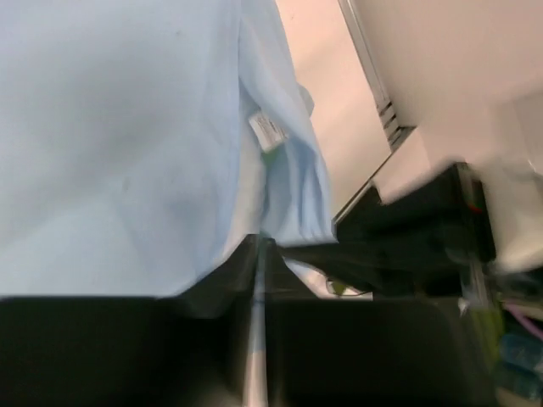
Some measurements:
point x=75, y=61 depth: 0.300 m.
depth at point x=167, y=292: 0.368 m.
camera depth of point x=239, y=393: 0.078 m.
farther item, point x=75, y=19 vs point x=175, y=78: Point x=175, y=78.
point x=441, y=131 observed depth: 0.706 m.
est. distance point x=167, y=292 to point x=175, y=78: 0.231 m.
